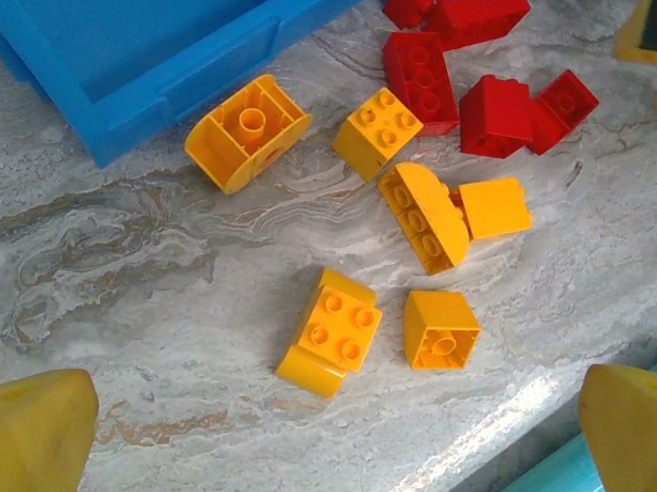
**Question:** the move, not forward, that aims the claw at the blue bin at pixel (131, 17)?
a: 121 mm to the right, 53 mm up
b: 121 mm to the right, 53 mm down
c: 121 mm to the left, 53 mm up
d: 121 mm to the left, 53 mm down
**Answer:** c

**Question:** is the gripper right of the square yellow brick at pixel (380, 126)
a: No
b: Yes
**Answer:** a

**Question:** Robot, how far forward along the gripper's pointing direction is the square yellow brick at pixel (380, 126) from your fingertips?
a: 125 mm
b: 188 mm
**Answer:** b

**Question:** What forward distance along the gripper's pointing direction separates the fingertips from the blue bin at pixel (131, 17)?
a: 883 mm
b: 457 mm
c: 237 mm
d: 122 mm
**Answer:** c

